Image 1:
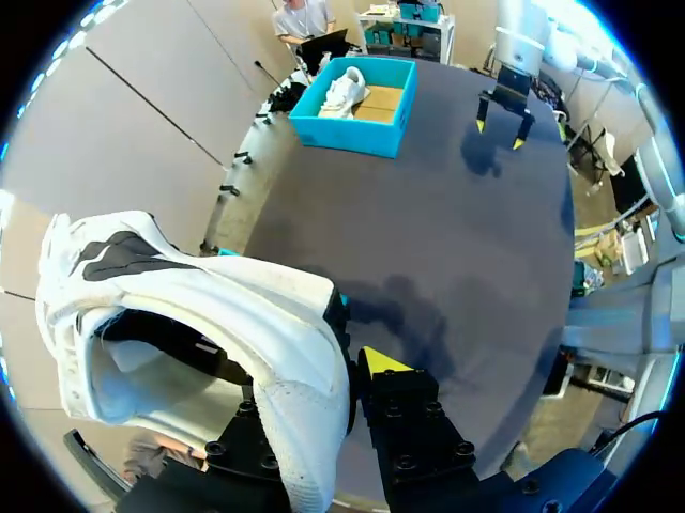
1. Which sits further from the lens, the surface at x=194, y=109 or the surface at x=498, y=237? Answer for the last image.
The surface at x=194, y=109
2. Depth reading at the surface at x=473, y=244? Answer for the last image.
0.500 m
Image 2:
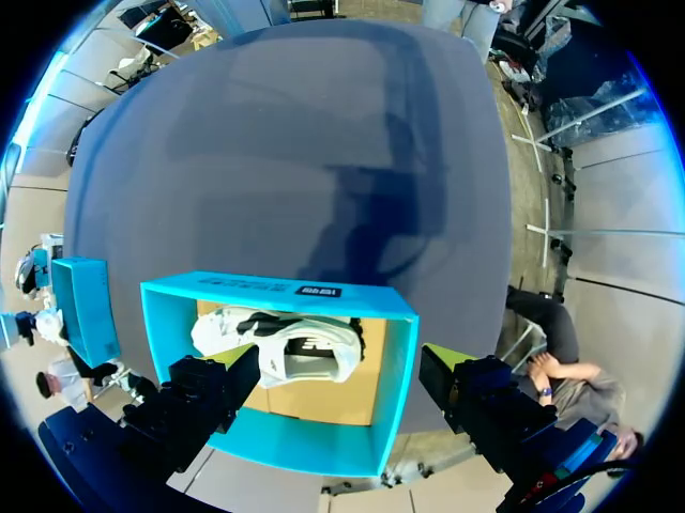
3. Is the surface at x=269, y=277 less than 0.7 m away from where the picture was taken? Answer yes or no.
Yes
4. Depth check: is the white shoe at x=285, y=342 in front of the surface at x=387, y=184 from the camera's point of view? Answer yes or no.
Yes
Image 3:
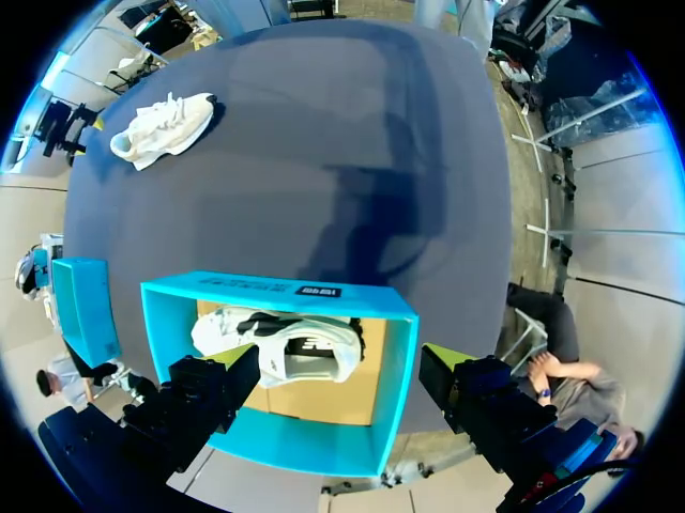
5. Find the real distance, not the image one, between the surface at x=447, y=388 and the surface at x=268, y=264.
0.332 m
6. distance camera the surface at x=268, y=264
0.363 m
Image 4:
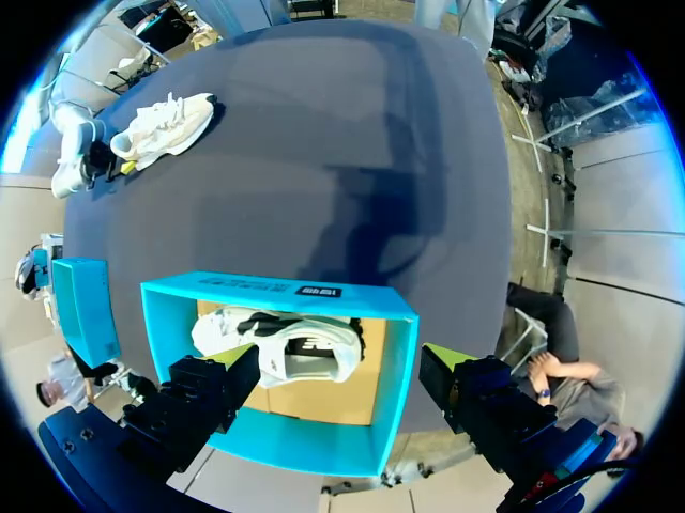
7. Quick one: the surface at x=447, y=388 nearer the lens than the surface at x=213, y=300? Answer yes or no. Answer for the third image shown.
Yes
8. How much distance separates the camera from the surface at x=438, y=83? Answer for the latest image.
0.321 m
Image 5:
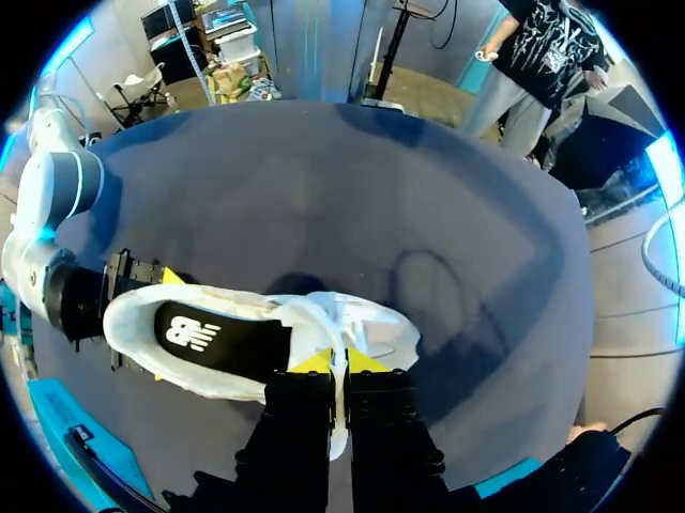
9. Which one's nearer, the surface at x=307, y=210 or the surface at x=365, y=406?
The surface at x=365, y=406
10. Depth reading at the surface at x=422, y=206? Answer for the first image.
0.548 m
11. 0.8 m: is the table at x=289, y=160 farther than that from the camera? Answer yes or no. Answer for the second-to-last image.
No
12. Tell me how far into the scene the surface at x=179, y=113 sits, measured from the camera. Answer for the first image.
0.955 m
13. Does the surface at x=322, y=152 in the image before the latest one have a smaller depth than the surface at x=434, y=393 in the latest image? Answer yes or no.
No
